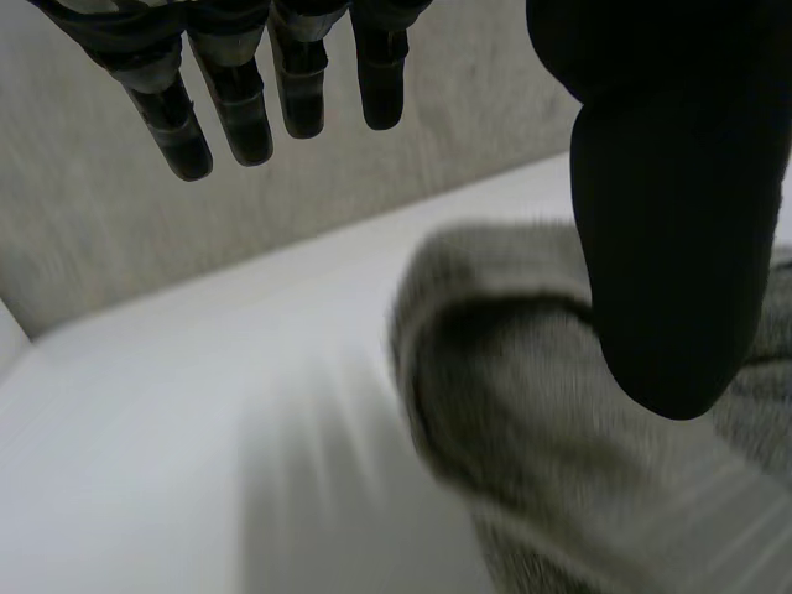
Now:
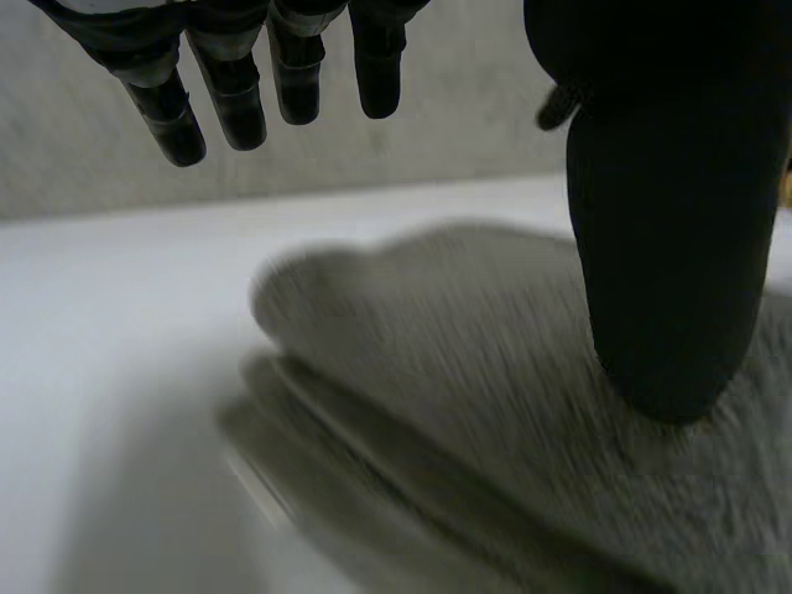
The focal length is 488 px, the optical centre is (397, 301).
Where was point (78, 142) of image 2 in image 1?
[310, 176]
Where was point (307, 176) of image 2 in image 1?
[492, 158]
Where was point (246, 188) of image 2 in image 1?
[441, 182]
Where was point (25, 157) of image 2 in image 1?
[277, 197]
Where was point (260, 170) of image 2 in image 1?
[451, 162]
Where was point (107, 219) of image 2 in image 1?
[341, 234]
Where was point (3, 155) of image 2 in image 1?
[263, 199]
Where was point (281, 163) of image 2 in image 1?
[468, 152]
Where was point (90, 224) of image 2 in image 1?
[332, 241]
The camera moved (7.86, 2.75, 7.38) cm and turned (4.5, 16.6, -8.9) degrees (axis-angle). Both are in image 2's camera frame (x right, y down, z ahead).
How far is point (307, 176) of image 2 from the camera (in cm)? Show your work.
Match in image 1: (492, 158)
Lens distortion: small
Without the rotation = (492, 158) rotated by (-4.5, -16.6, 8.9) degrees = (367, 206)
Parallax in x = 367 - 307 = 60 px
Pixels from centre = 367 - 397 = -30 px
Depth = (focal length * move right - pixels from centre * move ahead) / parallax = (488 * 7.86 - (-30) * 7.38) / 60 = (3835.68 - (-221.4)) / 60 = 4057.08 / 60 = 67.6 cm
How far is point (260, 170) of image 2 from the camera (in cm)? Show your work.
Match in image 1: (451, 162)
Lens distortion: small
Without the rotation = (451, 162) rotated by (-4.5, -16.6, 8.9) degrees = (327, 201)
Parallax in x = 327 - 260 = 67 px
Pixels from centre = 327 - 397 = -70 px
Depth = (focal length * move right - pixels from centre * move ahead) / parallax = (488 * 7.86 - (-70) * 7.38) / 67 = (3835.68 - (-516.6)) / 67 = 4352.28 / 67 = 65.0 cm
